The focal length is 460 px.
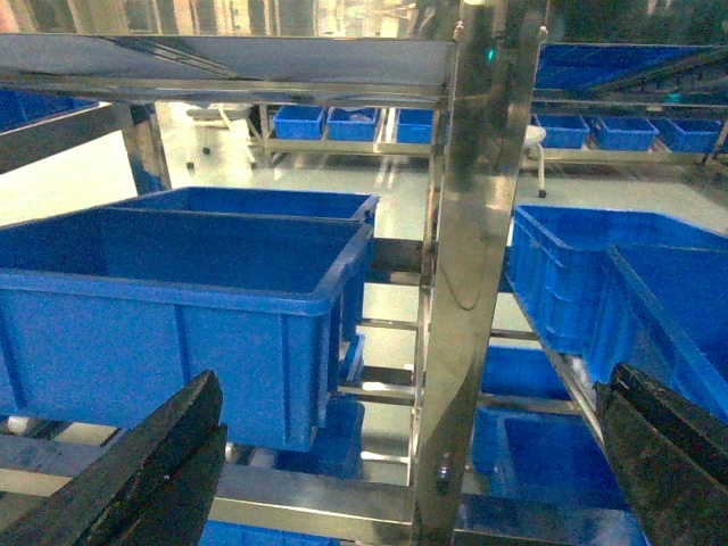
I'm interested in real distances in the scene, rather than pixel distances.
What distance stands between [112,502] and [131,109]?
1118mm

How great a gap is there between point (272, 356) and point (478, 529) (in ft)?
0.774

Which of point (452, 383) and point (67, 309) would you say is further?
point (67, 309)

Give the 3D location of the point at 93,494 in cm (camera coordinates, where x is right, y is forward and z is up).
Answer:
(-4.0, 6.6, -3.0)

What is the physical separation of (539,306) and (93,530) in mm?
747

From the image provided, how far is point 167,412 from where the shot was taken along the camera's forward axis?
0.083 metres

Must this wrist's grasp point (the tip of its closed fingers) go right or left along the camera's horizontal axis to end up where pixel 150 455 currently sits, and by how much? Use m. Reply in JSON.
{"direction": "left", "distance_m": 0.044}

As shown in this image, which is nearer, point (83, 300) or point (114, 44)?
point (114, 44)

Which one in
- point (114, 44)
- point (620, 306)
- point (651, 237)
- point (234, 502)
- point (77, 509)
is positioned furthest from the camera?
point (651, 237)

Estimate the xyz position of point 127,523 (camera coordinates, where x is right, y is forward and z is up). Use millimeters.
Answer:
(-36, 68, -36)

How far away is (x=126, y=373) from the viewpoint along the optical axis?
450 millimetres

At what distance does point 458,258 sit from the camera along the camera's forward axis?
265mm

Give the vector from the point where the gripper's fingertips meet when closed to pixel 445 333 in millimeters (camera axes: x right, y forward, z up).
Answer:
(37, 192, -9)

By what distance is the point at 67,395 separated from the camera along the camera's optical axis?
18.61 inches

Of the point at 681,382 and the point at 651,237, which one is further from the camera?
the point at 651,237

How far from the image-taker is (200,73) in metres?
0.444

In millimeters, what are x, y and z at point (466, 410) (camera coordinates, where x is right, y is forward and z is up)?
(66, 323, -89)

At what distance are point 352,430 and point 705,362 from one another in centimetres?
73.7

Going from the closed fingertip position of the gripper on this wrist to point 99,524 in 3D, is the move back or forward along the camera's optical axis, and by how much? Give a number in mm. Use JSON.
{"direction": "back", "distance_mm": 38}

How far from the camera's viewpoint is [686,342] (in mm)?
355

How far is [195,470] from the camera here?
86mm

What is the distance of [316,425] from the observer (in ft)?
1.554

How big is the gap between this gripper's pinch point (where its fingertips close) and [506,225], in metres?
0.181

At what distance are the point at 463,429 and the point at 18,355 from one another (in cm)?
44.3

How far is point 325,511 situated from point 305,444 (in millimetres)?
70

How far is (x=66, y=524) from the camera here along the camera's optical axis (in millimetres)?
61

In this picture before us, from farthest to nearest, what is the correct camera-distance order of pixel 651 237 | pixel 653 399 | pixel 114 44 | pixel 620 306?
1. pixel 651 237
2. pixel 620 306
3. pixel 114 44
4. pixel 653 399
